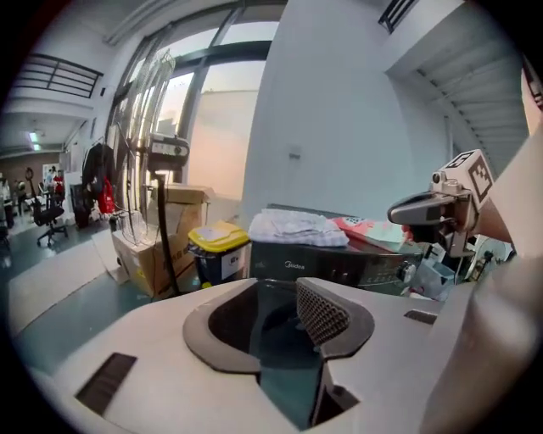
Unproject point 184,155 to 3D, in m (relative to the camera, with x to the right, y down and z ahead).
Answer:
(-0.410, -0.277, 0.483)

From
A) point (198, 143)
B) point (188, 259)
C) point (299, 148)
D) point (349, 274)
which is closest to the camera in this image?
point (349, 274)

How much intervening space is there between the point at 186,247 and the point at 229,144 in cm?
116.5

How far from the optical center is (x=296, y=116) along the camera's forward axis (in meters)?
0.853

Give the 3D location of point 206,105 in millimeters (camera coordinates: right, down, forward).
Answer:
(-825, -1348, 1161)

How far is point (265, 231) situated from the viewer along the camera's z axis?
0.280m

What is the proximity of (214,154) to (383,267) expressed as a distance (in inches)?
65.71

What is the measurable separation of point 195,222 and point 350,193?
143.8 centimetres

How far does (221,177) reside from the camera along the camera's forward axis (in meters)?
1.374

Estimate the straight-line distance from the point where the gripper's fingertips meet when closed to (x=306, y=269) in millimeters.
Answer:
194

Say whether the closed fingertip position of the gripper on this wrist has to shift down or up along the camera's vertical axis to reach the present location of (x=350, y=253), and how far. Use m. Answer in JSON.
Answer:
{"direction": "down", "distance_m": 0.036}

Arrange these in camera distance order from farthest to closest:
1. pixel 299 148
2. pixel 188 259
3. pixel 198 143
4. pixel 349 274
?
pixel 198 143 → pixel 188 259 → pixel 299 148 → pixel 349 274

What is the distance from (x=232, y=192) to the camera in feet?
4.616

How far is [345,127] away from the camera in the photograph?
850mm

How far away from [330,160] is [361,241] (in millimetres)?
811

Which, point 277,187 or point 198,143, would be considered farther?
point 198,143

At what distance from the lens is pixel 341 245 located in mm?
285

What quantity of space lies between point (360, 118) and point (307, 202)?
0.881m

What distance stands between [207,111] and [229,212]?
1270 mm

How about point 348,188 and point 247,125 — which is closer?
point 348,188

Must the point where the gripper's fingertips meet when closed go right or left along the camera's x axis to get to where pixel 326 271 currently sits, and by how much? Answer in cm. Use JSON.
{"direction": "right", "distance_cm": 11.4}

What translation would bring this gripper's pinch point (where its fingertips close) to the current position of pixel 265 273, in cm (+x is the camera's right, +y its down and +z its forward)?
(-2.8, 7.9, 17.2)

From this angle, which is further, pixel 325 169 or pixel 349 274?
pixel 325 169

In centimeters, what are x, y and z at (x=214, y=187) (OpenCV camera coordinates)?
(-71.0, -33.6, 141.2)

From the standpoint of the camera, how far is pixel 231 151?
1292 mm

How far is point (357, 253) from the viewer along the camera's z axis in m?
0.273

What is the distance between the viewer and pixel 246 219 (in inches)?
42.58
